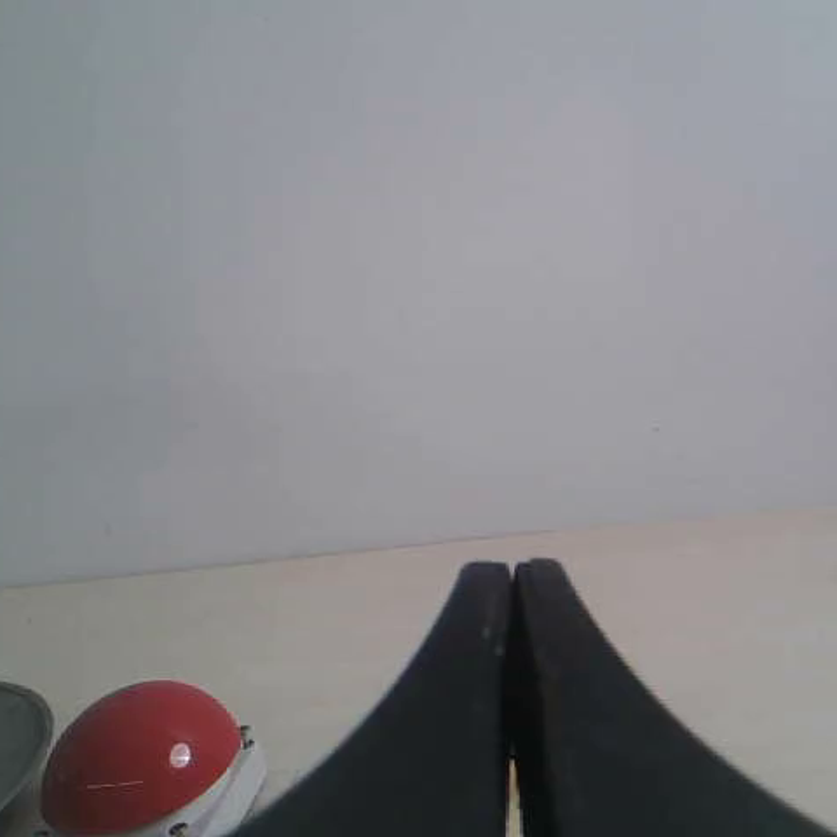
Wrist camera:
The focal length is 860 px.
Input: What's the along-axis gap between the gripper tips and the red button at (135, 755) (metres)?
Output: 0.223 m
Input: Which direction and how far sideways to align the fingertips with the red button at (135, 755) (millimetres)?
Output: left: 172 mm
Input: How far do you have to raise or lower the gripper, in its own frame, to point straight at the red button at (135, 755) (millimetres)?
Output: down: 233 mm
